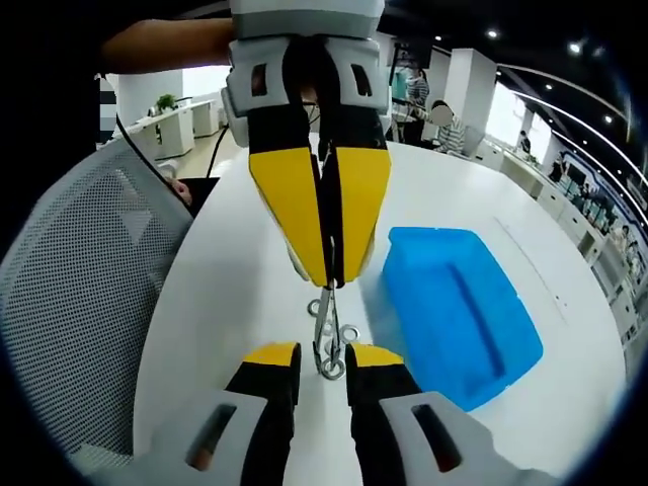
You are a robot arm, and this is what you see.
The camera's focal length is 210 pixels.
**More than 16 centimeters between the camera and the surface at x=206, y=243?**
Yes

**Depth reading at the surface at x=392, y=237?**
Maybe 18.7 centimeters.

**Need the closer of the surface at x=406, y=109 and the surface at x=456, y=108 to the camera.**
That's the surface at x=406, y=109.

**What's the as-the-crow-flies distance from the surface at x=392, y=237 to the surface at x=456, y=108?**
Close to 427.6 centimeters.

